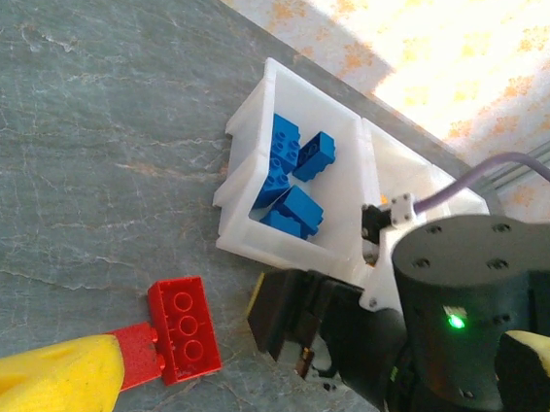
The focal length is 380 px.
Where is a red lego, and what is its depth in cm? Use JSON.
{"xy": [186, 329], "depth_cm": 25.0}
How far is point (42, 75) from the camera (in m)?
0.289
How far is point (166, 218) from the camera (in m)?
0.298
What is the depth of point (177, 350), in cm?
23.9
